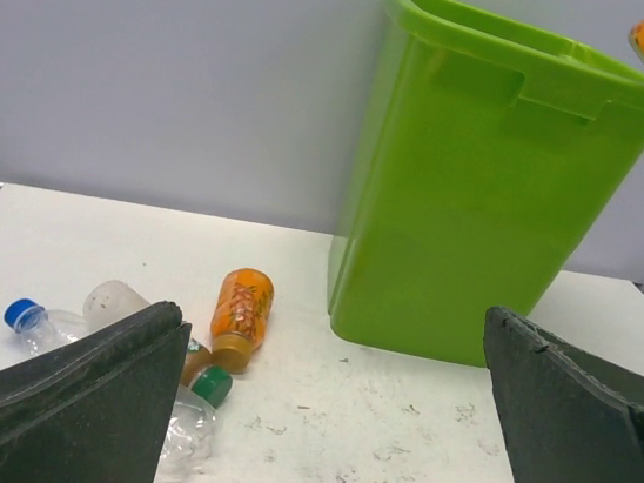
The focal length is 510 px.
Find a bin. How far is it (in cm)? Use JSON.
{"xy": [512, 122], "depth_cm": 46.3}
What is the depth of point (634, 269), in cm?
101.4
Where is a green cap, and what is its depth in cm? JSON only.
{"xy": [212, 381], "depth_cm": 47.2}
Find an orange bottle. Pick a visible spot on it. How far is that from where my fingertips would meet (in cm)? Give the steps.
Where the fingertips would meet: at (332, 313), depth ≈ 14.9 cm
Orange bottle: at (240, 319), depth ≈ 53.4 cm
Forward = object depth - fingertip depth = 53.4 - 14.9 = 38.5 cm
Right of the fingertips ≈ -11.0 cm
Down from the fingertips ≈ 5.0 cm
Straight-line distance = √(forward² + right² + down²) = √(38.5² + (-11.0)² + 5.0²) = 40.4 cm
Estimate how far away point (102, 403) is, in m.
0.099
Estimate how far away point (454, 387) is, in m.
0.618
